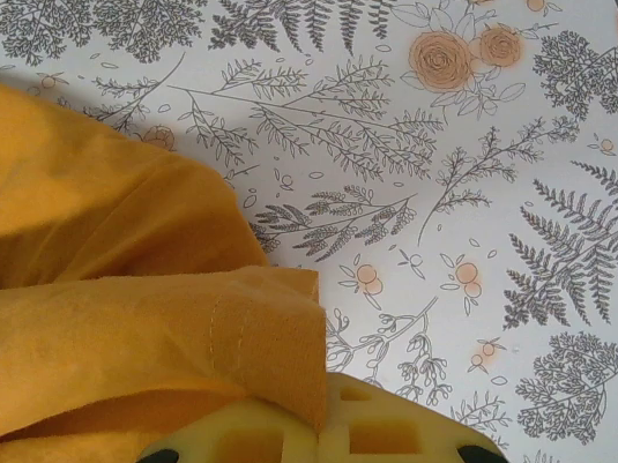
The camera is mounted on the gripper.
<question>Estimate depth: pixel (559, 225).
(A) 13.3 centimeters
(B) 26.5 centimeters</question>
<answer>B</answer>
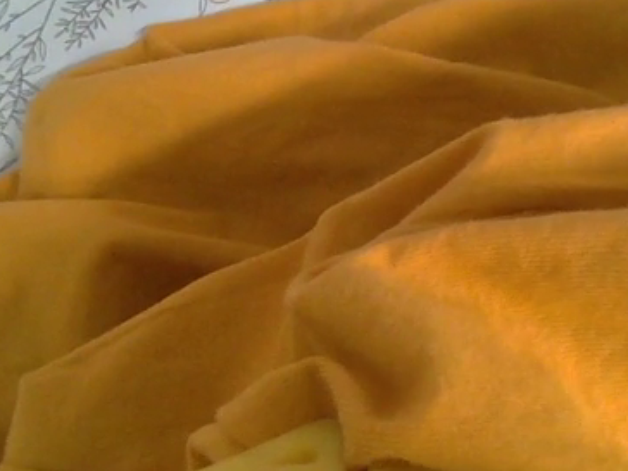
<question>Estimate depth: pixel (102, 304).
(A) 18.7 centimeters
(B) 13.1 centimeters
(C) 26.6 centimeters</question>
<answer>A</answer>
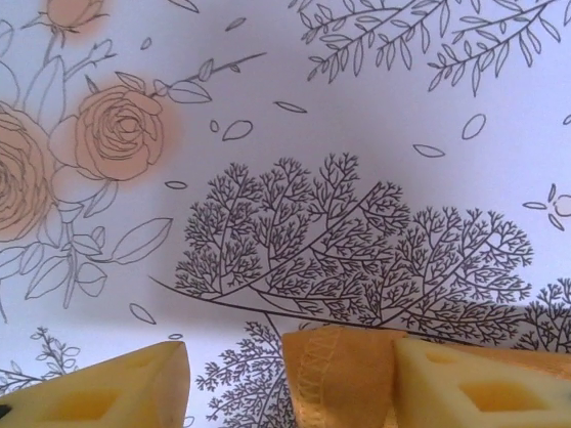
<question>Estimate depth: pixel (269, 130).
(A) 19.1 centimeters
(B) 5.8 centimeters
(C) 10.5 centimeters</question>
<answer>C</answer>
